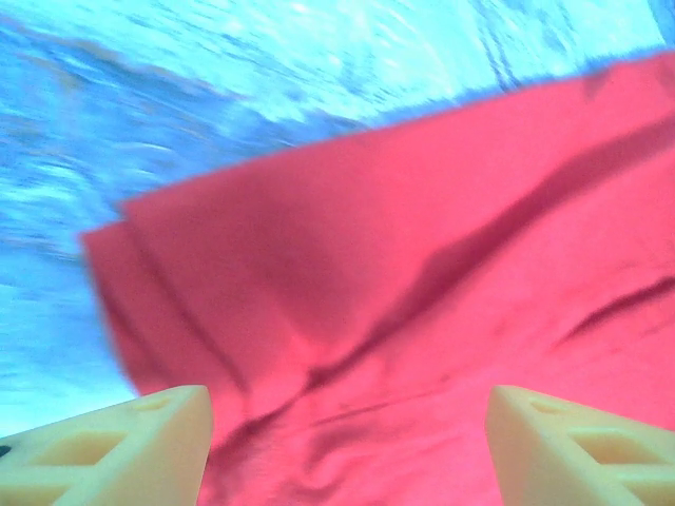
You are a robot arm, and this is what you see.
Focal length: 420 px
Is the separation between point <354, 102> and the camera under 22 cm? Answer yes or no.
yes
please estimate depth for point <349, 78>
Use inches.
5.4
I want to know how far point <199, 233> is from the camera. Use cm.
11.9
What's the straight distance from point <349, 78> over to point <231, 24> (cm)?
4.0
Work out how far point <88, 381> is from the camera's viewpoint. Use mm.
112
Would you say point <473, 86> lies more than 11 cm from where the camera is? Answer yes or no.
yes
